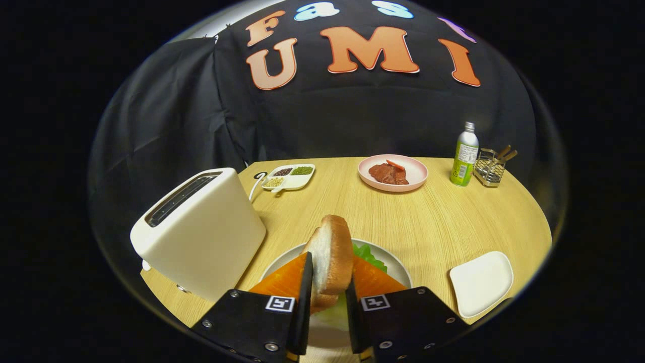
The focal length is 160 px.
Q1. What depth would a depth sensor at the camera report for the pink plate? Use metres. Digits only.
A1. 0.437

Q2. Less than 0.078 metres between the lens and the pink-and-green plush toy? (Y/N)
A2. no pink-and-green plush toy in this image

Q3. Where in the image can you see the toaster?
A3. (201, 232)

Q4. Okay, the round plate @ (398, 269) versus the surface at (277, 113): which one's closer to the camera?
A4. round plate @ (398, 269)

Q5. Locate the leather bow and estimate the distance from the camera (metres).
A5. leather bow not visible

Q6. What's the straight distance from the surface at (298, 296) over to the wooden table @ (433, 222)? Use metres. Digits only.
A6. 0.307

